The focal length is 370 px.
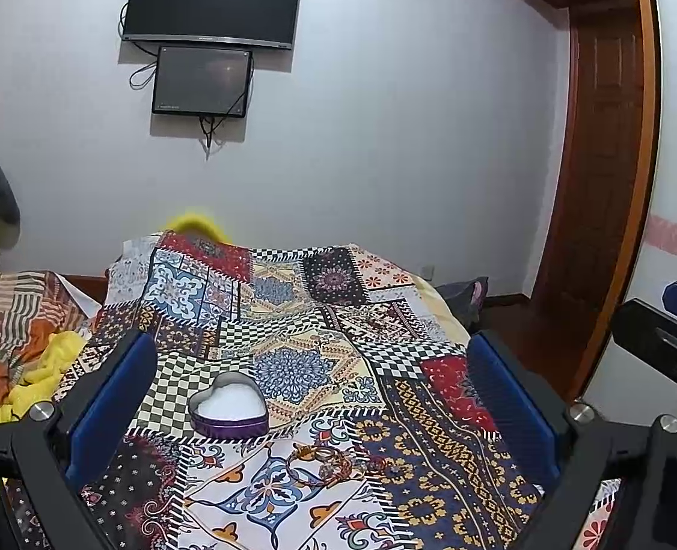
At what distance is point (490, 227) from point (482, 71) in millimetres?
896

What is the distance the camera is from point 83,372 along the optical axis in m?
0.474

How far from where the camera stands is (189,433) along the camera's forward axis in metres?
0.406

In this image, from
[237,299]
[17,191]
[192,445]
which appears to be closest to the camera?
[192,445]

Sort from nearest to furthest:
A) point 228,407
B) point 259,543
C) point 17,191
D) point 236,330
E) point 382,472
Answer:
point 259,543, point 382,472, point 228,407, point 236,330, point 17,191

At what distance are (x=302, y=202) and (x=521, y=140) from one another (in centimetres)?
135.7

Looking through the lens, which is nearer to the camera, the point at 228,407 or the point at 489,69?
the point at 228,407

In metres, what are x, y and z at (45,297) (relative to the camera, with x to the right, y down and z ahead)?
(-0.854, 0.099, 0.837)

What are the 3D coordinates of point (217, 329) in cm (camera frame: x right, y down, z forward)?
(-23.4, 11.0, 69.6)

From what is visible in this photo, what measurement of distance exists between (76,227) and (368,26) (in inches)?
64.73

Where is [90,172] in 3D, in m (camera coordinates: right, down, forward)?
(-1.081, -0.418, 1.303)

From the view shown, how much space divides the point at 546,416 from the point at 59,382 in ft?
2.002

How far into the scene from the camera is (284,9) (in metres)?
1.232

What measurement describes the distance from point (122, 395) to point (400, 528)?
0.267 meters

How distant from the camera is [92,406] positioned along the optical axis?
0.075 metres

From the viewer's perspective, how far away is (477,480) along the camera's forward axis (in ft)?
1.043

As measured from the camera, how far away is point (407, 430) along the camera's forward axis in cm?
40.9

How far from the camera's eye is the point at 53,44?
3.309 feet

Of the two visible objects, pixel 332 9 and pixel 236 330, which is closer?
pixel 236 330

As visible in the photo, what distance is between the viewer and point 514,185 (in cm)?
198.9

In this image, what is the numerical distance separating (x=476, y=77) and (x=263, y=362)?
1.824 m

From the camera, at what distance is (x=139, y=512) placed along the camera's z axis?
26.9cm

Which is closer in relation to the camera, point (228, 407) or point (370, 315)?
point (228, 407)
